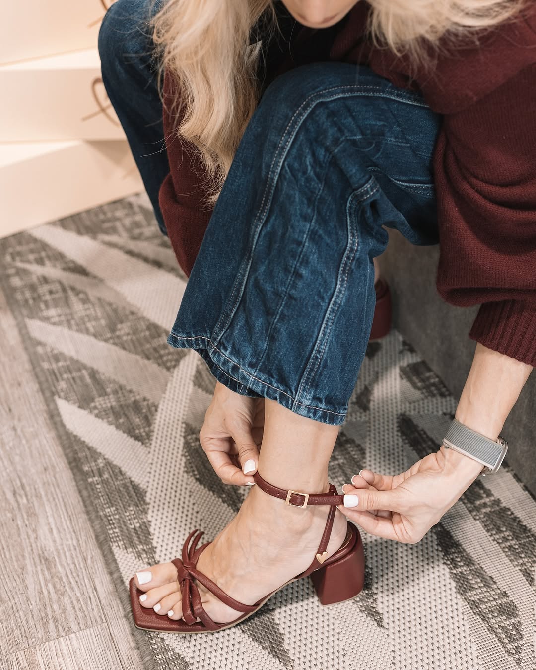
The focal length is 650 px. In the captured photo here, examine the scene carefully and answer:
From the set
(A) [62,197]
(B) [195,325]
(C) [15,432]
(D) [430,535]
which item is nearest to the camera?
(B) [195,325]

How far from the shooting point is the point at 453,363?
0.96 metres

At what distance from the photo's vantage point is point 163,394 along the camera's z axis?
1.04 metres

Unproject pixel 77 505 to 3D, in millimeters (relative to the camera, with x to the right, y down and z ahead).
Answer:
(-261, 234, 888)

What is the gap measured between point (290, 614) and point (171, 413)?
36 centimetres

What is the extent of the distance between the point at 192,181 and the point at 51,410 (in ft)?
1.50

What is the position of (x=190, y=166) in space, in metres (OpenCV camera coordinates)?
(-0.09, -0.21, 0.79)

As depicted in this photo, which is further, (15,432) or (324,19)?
(15,432)

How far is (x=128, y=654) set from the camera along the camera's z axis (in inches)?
29.0

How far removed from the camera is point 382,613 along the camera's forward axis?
2.51ft

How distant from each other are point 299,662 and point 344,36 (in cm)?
66

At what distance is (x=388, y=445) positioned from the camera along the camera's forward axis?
938 millimetres

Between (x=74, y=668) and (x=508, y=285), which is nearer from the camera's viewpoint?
(x=508, y=285)

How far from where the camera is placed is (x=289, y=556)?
2.35 feet

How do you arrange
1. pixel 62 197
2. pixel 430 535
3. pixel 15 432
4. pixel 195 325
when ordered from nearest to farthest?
pixel 195 325 → pixel 430 535 → pixel 15 432 → pixel 62 197

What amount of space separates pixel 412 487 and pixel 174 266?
77 centimetres

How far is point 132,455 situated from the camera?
0.95 meters

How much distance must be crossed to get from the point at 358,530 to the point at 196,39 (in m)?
0.58

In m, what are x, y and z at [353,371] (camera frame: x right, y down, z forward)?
(0.08, 0.03, 0.62)

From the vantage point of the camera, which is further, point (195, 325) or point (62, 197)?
point (62, 197)

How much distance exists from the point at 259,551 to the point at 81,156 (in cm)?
104

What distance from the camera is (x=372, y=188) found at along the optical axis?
1.92 ft

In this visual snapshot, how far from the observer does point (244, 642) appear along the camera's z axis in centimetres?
75
